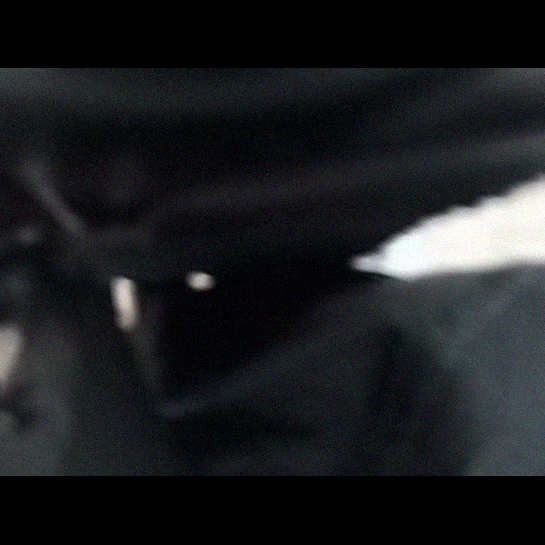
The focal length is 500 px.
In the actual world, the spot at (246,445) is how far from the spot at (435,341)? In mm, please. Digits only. 42
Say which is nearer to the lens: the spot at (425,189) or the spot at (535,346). spot at (425,189)
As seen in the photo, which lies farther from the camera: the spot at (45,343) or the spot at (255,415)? spot at (255,415)
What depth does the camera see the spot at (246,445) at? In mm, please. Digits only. 94
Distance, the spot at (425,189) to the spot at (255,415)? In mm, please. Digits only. 51
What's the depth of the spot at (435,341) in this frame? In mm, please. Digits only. 100
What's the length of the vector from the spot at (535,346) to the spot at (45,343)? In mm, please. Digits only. 111
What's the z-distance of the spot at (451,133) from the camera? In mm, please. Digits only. 64
